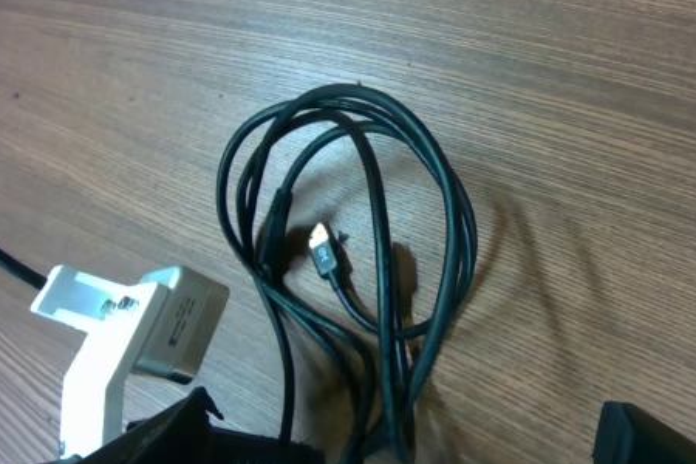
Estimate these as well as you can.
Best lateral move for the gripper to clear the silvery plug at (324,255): right.
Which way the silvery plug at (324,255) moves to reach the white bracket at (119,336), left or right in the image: left.
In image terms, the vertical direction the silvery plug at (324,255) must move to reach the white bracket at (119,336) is down.
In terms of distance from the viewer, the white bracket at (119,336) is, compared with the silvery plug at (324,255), closer.
